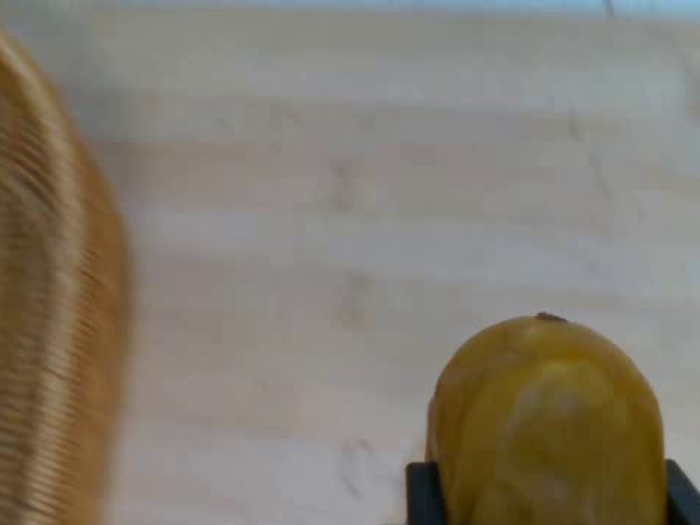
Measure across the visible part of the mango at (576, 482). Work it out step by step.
Physical size ≈ 3.9 cm
Opposite edges: (443, 484), (665, 481)
Size in pixels = sqrt((665 - 443)^2 + (484 - 481)^2) = 222 px
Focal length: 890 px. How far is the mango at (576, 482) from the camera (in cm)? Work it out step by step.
Depth = focal length * physical size / size in pixels = 890 * 3.9 / 222 = 15.6 cm
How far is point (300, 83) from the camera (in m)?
0.395
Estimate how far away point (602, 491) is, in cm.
15.3
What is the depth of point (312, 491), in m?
0.356
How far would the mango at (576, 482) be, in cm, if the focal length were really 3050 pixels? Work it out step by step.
Depth = focal length * physical size / size in pixels = 3050 * 3.9 / 222 = 53.6 cm
